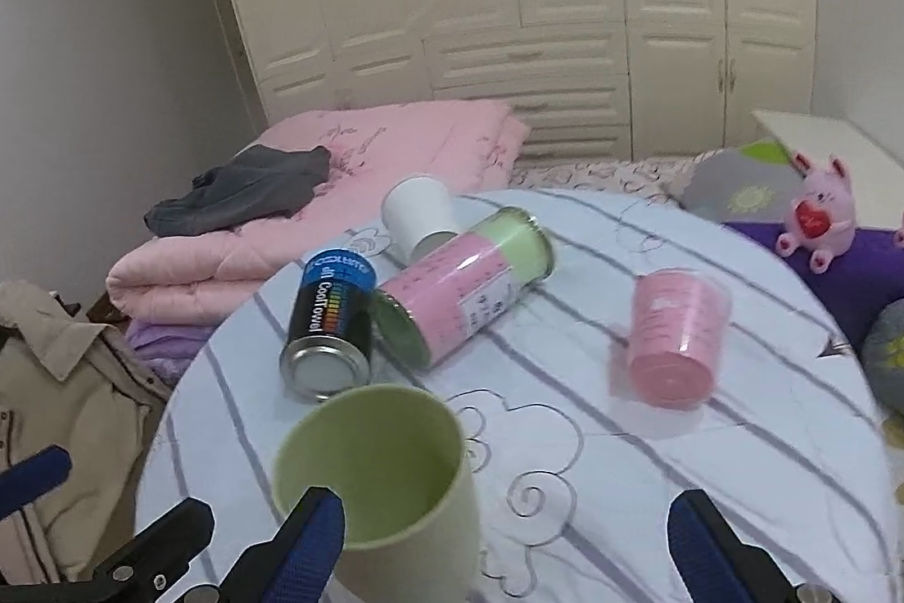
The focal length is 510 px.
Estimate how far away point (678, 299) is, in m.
0.29
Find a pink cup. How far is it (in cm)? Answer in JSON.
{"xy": [682, 308], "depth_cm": 28.7}
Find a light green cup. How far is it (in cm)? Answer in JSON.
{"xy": [386, 448], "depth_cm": 22.5}
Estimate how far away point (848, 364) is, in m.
0.31
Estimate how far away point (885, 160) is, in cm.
110.3
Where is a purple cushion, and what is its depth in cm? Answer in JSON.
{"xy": [873, 274], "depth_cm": 60.2}
